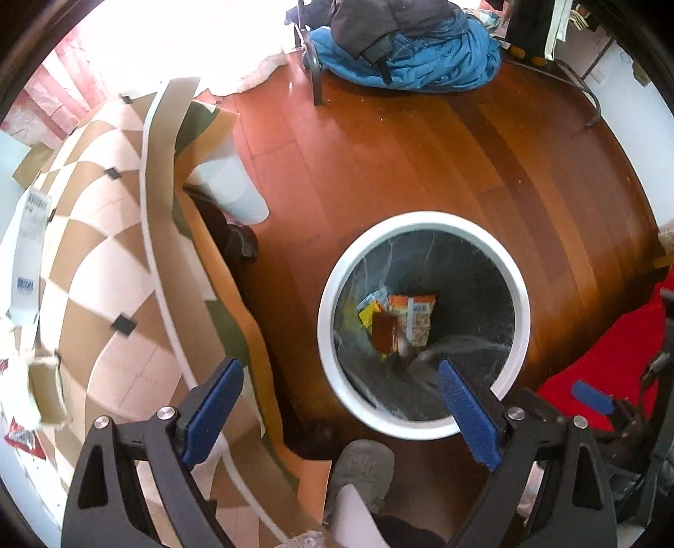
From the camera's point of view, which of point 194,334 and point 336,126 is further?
point 336,126

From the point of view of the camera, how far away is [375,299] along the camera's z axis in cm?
48.6

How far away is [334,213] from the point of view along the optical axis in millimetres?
560

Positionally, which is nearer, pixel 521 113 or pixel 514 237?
pixel 514 237

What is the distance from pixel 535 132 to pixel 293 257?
92.6 centimetres

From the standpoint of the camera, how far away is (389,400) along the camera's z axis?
27.4cm

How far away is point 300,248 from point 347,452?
1.451 ft

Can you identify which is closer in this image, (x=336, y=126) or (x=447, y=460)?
(x=447, y=460)

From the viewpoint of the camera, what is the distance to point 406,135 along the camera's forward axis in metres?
0.589

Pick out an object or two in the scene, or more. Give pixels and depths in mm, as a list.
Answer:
- orange-and-white carton (414,314): 442 mm
- brown wrapper (384,334): 465 mm
- yellow pack (368,314): 491 mm
- white-rimmed waste bin (423,427): 238 mm

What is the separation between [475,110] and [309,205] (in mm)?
633

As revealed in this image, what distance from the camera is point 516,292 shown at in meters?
0.256

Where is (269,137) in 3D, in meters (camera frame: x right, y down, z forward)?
(-0.184, -0.396, 0.597)

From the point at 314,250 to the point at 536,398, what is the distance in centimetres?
48.8

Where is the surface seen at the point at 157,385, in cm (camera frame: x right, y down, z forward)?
(-10.3, 5.7, 11.3)

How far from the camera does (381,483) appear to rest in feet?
1.339

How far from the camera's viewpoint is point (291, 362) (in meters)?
0.516

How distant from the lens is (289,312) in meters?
0.531
